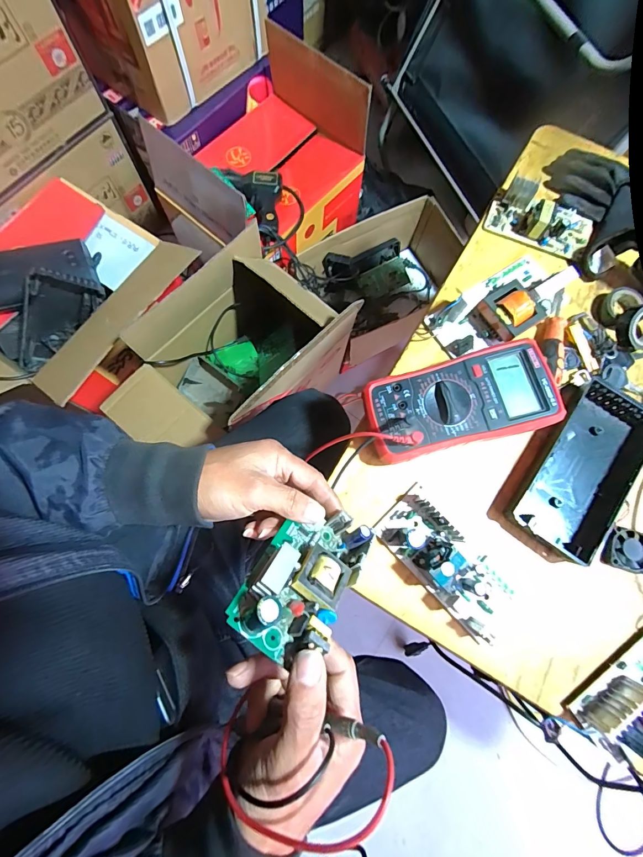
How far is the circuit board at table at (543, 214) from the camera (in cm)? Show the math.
Edges: (492, 199), (590, 235)
True size ≈ 12.8 cm
Size in the image = √((590 − 492)² + (235 − 199)²) = 104 px
Focal length ≈ 370 px
Distance from the camera = focal length × true size ÷ size in the image = 370 × 12.8 ÷ 104 = 45.5 cm
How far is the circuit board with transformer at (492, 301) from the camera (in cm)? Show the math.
Edges: (440, 346), (574, 267)
True size ≈ 17.6 cm
Size in the image = √((574 − 440)² + (346 − 267)²) = 156 px
Distance from the camera = focal length × true size ÷ size in the image = 370 × 17.6 ÷ 156 = 41.7 cm
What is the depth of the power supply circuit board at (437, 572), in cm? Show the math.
Edges: (385, 514), (497, 634)
True size ≈ 15.5 cm
Size in the image = √((497 − 385)² + (634 − 514)²) = 164 px
Distance from the camera = focal length × true size ÷ size in the image = 370 × 15.5 ÷ 164 = 35.0 cm
